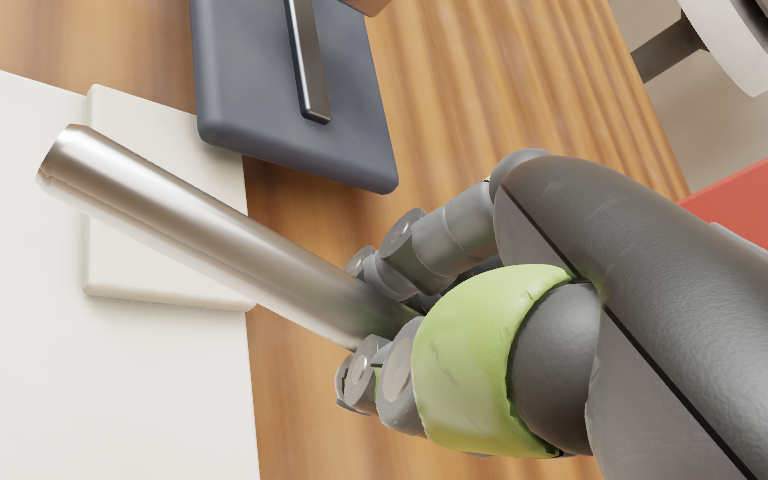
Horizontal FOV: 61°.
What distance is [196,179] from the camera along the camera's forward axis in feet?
0.80

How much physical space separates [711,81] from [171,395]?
2.42 m

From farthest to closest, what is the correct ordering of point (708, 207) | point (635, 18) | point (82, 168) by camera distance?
1. point (635, 18)
2. point (708, 207)
3. point (82, 168)

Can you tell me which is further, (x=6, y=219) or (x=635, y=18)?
(x=635, y=18)

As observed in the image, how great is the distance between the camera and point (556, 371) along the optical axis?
85mm

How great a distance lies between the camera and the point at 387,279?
171 mm

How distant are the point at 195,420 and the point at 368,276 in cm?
8.3

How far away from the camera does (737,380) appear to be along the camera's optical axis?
6.5cm

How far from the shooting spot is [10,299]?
18.9cm

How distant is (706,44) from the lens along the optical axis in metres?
1.60

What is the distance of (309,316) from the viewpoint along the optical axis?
0.537 ft

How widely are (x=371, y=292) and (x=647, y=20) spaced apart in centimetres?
262.6

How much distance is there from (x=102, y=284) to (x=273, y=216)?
0.09 m

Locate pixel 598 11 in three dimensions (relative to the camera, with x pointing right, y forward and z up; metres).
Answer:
(0.259, 0.787, 0.276)

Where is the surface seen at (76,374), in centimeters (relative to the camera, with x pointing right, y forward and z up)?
(-9.1, 19.3, -4.0)

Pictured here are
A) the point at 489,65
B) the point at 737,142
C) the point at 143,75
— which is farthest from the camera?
the point at 737,142

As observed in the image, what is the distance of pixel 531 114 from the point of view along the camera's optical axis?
51.6cm

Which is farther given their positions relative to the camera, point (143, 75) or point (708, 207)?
point (708, 207)

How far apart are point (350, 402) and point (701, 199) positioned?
35.7 cm

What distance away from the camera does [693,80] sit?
2.28 meters

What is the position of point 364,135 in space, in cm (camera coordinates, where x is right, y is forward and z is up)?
(-0.9, 29.7, 4.8)

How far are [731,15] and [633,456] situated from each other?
1.78 m

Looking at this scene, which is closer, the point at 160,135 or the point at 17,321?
the point at 17,321
